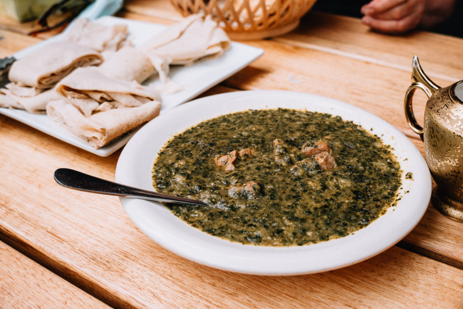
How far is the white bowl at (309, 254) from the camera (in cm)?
40.7
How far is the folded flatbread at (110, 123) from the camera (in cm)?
57.0
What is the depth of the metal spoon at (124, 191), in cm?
44.3
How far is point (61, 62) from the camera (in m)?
0.671
